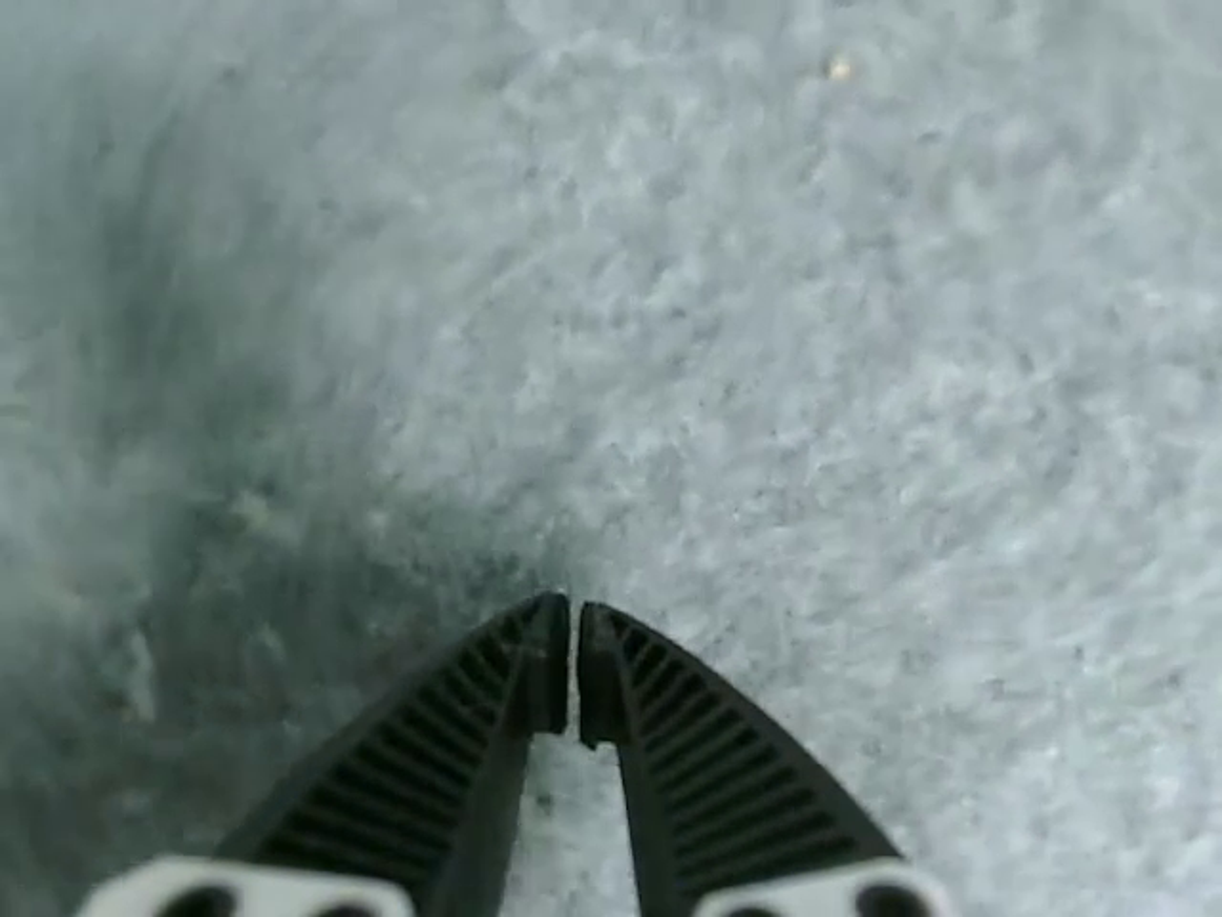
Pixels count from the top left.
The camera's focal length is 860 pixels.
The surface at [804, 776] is four centimetres above the floor.
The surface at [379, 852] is five centimetres above the floor.
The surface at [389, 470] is zero centimetres above the floor.
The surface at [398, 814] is five centimetres above the floor.
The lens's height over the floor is fourteen centimetres.
